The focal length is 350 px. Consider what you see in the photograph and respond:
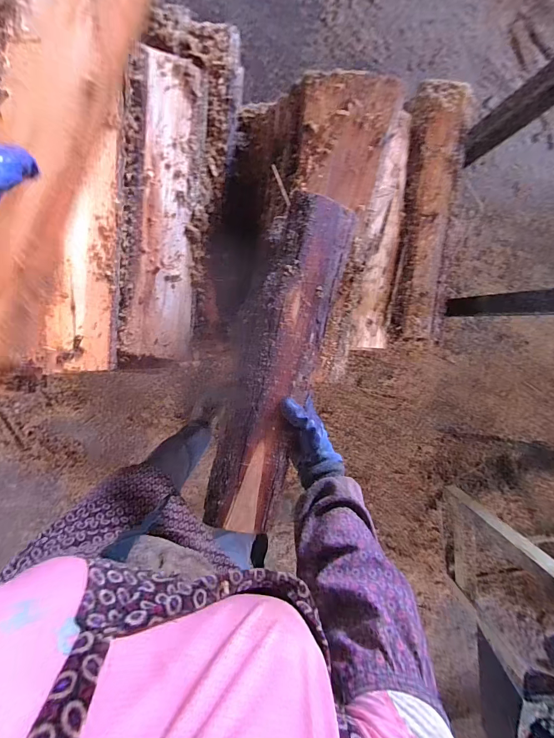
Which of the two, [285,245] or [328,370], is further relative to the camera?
[328,370]

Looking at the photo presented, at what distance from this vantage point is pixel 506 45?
3.831ft

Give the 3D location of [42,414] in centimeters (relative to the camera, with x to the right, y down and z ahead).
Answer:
(-75.8, 14.8, 113.9)

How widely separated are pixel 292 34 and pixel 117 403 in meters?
1.288

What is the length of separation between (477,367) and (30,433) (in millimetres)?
1587

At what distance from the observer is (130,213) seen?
53.7 cm

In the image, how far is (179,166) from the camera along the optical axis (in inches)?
22.09

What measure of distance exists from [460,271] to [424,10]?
84.0 centimetres

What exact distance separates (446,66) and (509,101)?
674mm

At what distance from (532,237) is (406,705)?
149.8cm

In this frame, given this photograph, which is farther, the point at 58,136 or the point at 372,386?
the point at 372,386

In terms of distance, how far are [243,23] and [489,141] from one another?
85.4 centimetres

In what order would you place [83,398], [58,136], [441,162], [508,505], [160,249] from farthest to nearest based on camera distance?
[508,505], [83,398], [441,162], [160,249], [58,136]

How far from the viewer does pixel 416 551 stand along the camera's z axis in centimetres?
143.5

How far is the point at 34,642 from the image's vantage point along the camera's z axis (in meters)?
0.186

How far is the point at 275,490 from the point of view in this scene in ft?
1.720

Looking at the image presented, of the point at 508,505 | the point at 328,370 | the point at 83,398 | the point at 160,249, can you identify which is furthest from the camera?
the point at 508,505

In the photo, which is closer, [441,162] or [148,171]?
[148,171]

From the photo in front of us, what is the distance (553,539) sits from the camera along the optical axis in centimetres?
149.9

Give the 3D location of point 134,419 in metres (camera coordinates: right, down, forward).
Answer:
(-0.481, 0.172, 1.190)

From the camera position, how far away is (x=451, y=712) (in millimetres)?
1596

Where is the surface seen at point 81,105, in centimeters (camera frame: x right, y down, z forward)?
(-18.7, -25.3, 33.7)

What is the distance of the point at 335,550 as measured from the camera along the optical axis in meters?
0.422
